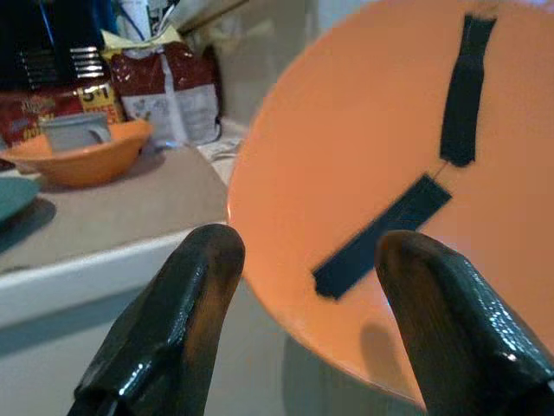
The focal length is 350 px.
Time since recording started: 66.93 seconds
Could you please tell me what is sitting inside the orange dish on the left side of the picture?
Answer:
A grey cup
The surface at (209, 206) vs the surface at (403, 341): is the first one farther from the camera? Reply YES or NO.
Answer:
YES
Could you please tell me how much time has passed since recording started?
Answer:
66.93 seconds
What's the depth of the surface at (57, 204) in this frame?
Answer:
40.8 cm
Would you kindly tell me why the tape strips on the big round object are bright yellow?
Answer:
The tape strips on the round object are actually black, not yellow.
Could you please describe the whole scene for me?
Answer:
Two dark, shiny gripper fingers reach in from the bottom of the view, with a large round orange object marked with strips of black tape close behind them. To the left is a countertop holding a grey cup in an orange dish, part of a teal item, and some packaged bags near the wall.
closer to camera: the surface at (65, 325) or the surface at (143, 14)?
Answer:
the surface at (65, 325)
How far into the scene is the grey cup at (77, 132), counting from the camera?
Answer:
44.8 cm
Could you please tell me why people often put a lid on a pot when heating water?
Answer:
A lid keeps heat and steam in, so the water boils sooner.
